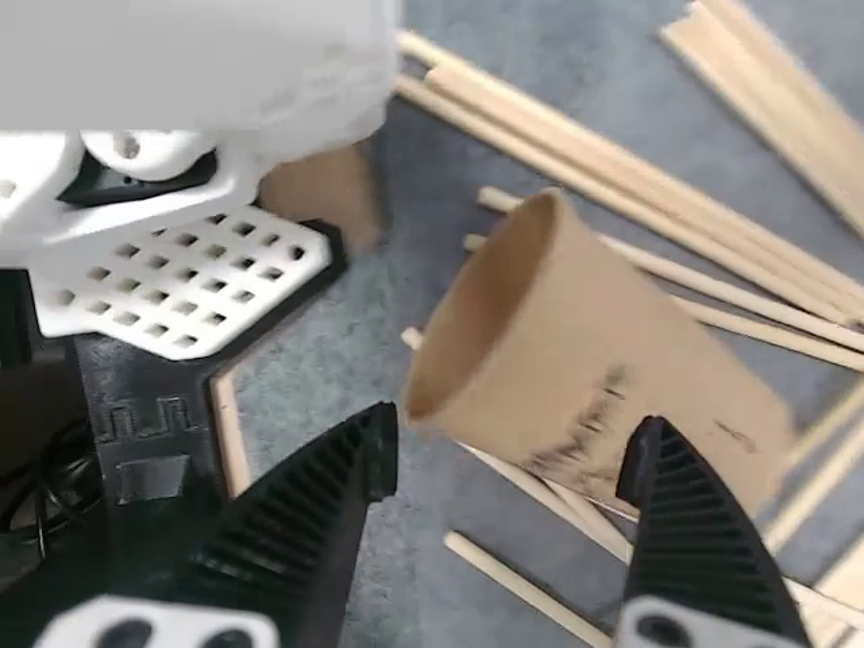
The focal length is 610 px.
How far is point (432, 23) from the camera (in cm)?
19.6
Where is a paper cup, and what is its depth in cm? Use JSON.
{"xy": [594, 366], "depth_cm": 14.0}
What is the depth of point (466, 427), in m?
0.140
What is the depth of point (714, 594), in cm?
8.0
